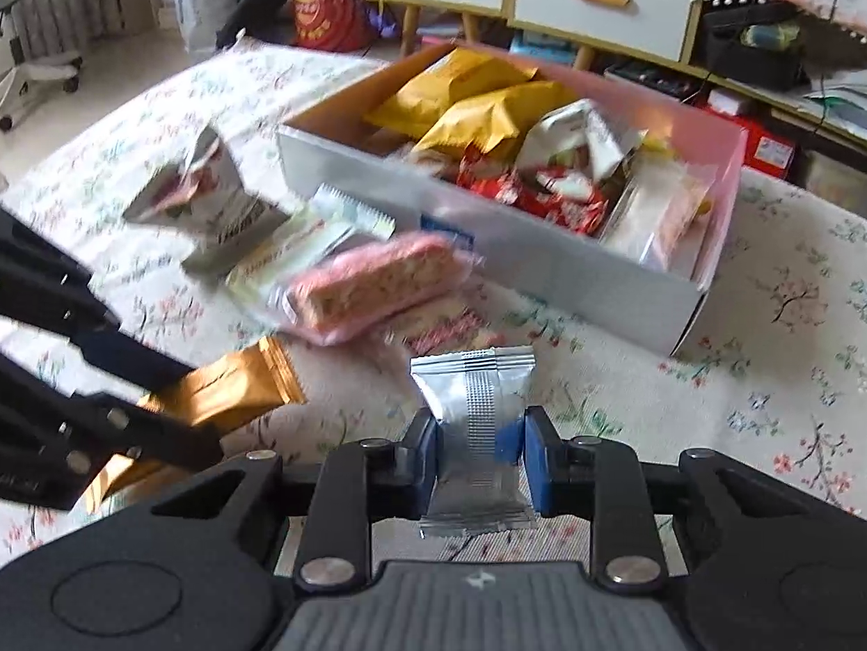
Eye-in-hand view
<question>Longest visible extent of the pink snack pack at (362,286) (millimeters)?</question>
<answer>81 mm</answer>
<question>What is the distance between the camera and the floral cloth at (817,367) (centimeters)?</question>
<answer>23.2 cm</answer>
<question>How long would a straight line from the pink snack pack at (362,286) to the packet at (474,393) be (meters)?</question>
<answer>0.094 m</answer>
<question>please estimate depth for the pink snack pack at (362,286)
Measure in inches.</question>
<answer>8.2 in</answer>
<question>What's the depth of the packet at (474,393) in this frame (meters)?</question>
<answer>0.132 m</answer>
